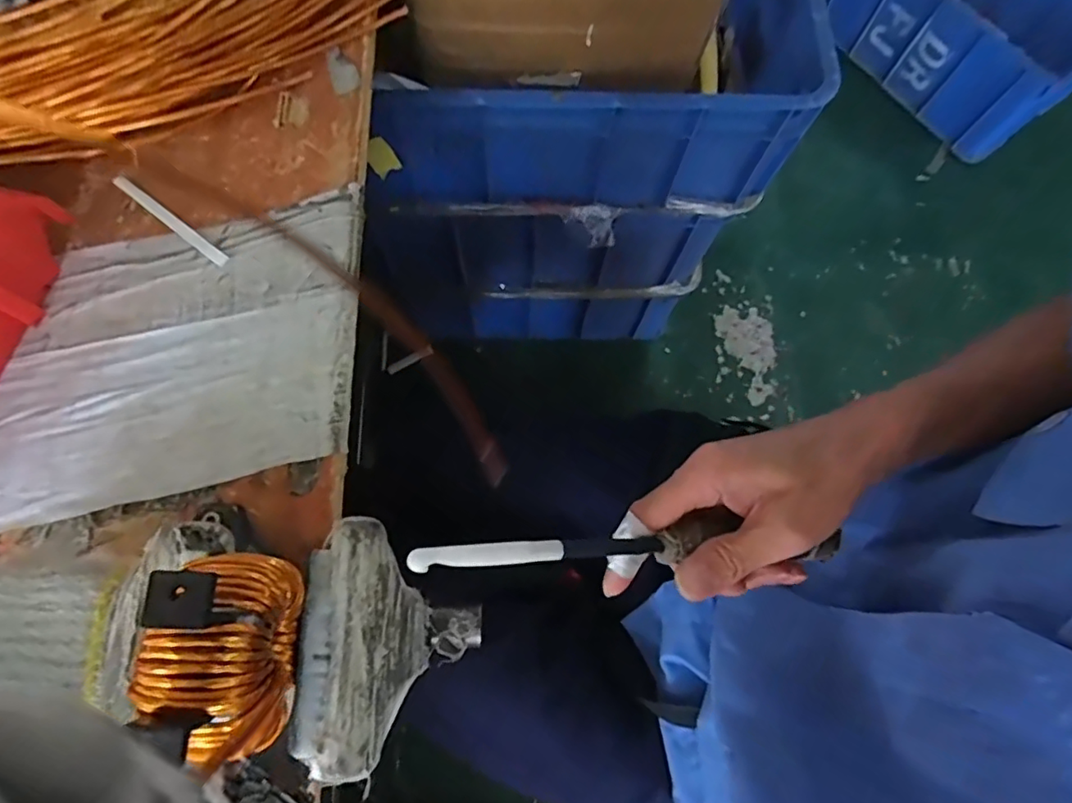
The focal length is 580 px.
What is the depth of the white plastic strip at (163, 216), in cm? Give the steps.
Opposite edges: (114, 177), (225, 264)
True size across the line of sight ≈ 10.7 cm
Size in the image = √((225 - 114)² + (264 - 177)²) = 141 px
Distance = focal length · true size / size in the image = 580 · 10.7 / 141 = 44.0 cm
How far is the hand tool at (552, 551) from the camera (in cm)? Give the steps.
Opposite edges: (412, 551), (841, 537)
True size across the line of sight ≈ 22.3 cm
Size in the image = √((841 - 412)² + (551 - 537)²) = 429 px
Distance = focal length · true size / size in the image = 580 · 22.3 / 429 = 30.1 cm
